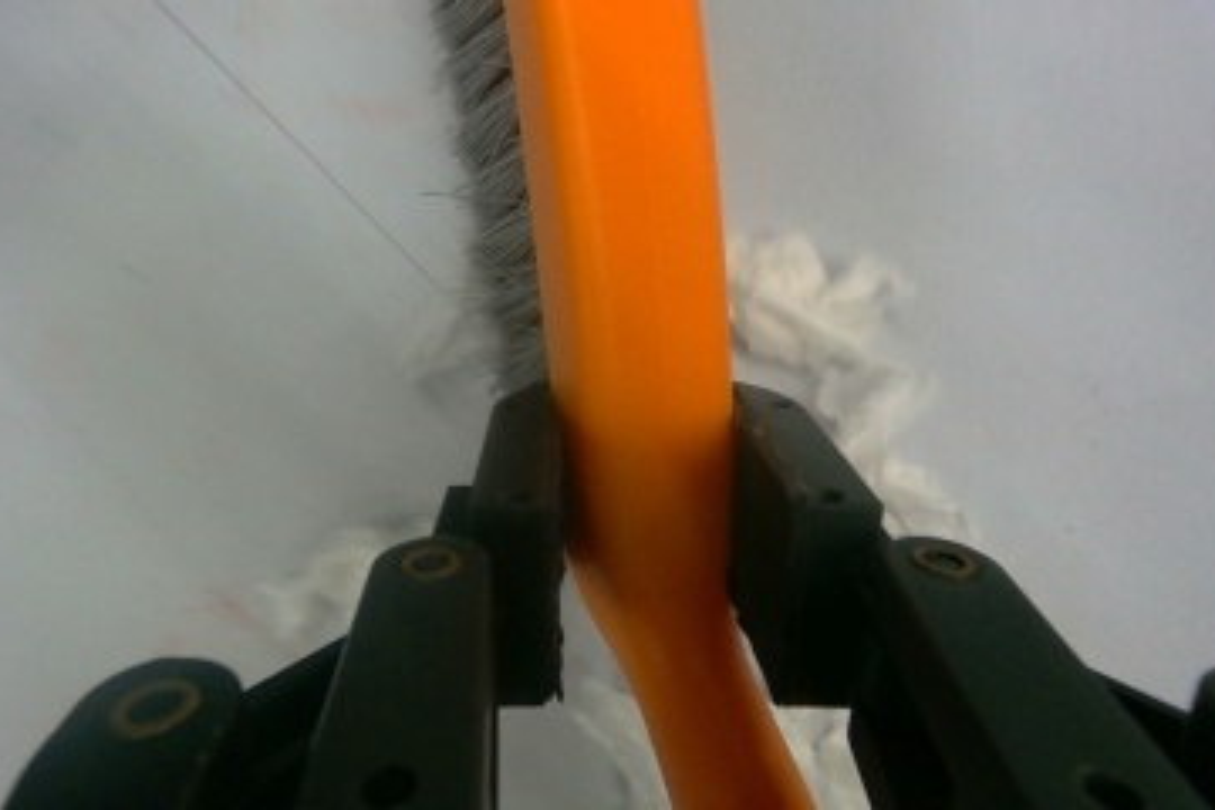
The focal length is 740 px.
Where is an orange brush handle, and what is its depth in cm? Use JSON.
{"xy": [609, 62], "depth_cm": 8.5}
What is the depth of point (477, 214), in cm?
17.7
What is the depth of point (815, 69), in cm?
16.8
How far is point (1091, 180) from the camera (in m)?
0.161
